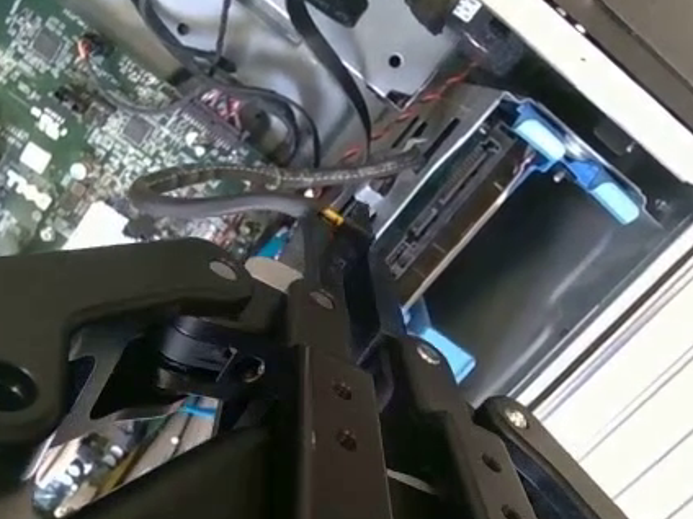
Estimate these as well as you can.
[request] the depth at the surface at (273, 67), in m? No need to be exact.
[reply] 0.34 metres
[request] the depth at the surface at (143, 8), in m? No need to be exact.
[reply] 0.32 metres
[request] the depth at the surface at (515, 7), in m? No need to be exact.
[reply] 0.18 metres
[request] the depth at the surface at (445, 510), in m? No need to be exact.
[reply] 0.09 metres
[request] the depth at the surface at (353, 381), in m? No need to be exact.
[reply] 0.10 metres
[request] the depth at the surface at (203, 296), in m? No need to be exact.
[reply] 0.10 metres
